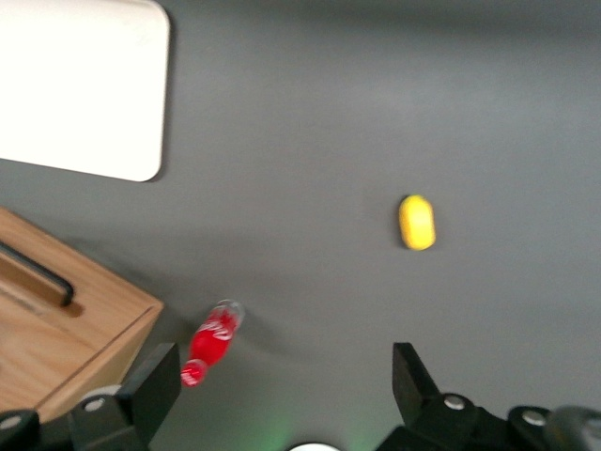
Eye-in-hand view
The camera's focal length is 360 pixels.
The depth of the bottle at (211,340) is 52.3 centimeters.
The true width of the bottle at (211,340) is 5.3 centimeters.
